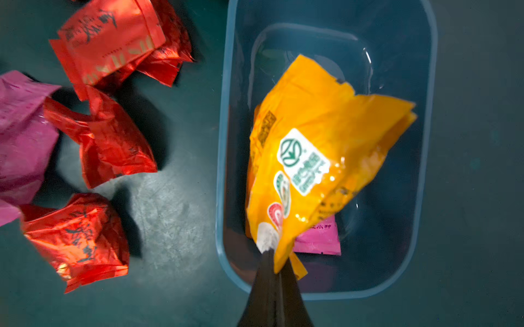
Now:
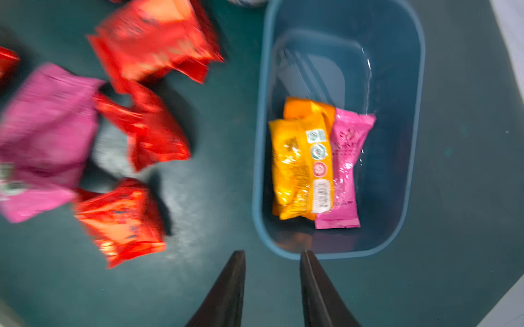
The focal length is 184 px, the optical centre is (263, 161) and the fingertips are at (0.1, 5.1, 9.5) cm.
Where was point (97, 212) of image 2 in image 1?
[48, 231]
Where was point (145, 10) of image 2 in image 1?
[101, 7]
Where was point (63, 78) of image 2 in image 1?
[22, 85]
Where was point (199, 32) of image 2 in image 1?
[161, 28]
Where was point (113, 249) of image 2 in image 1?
[68, 272]
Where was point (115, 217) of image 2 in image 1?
[68, 237]
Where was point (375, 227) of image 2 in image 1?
[376, 258]
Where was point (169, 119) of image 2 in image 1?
[127, 127]
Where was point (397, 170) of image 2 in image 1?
[401, 186]
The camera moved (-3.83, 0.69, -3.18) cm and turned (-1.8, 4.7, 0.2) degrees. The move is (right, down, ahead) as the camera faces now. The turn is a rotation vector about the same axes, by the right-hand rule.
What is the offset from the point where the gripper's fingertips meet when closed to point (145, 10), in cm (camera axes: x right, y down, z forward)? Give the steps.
In image 1: (101, 7)
Lens distortion: small
Corrected for the turn = (101, 7) rotated by (1.8, -4.7, -0.2) degrees = (66, -16)
Parallax in x = 66 - 145 = -79 px
Pixels from centre = 66 - 263 = -197 px
Depth = (focal length * move right - pixels from centre * move ahead) / parallax = (184 * (-3.83) - (-197) * (-3.18)) / (-79) = (-704.72 - 626.46) / (-79) = -1331.18 / (-79) = 16.9 cm
Right of the camera ≈ -11.0 cm
Down from the camera ≈ -13.0 cm
From the fingertips = (right, down, depth) - fingertips = (-11.0, -13.0, 16.9) - (0.1, 5.1, 9.5) = (-11.1, -18.1, 7.4) cm
Would closing now pinch that exact spot? no
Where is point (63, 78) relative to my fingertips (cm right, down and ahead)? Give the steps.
In image 1: (22, 85)
Lens distortion: small
Corrected for the turn = (22, 85) rotated by (1.8, -4.7, -0.2) degrees = (-29, 69)
Parallax in x = -29 - 63 = -92 px
Pixels from centre = -29 - 263 = -292 px
Depth = (focal length * move right - pixels from centre * move ahead) / parallax = (184 * (-3.83) - (-292) * (-3.18)) / (-92) = (-704.72 - 928.56) / (-92) = -1633.28 / (-92) = 17.8 cm
Right of the camera ≈ -19.5 cm
Down from the camera ≈ -7.5 cm
From the fingertips = (right, down, depth) - fingertips = (-19.5, -7.5, 17.8) - (0.1, 5.1, 9.5) = (-19.6, -12.6, 8.3) cm
Would closing now pinch that exact spot? no
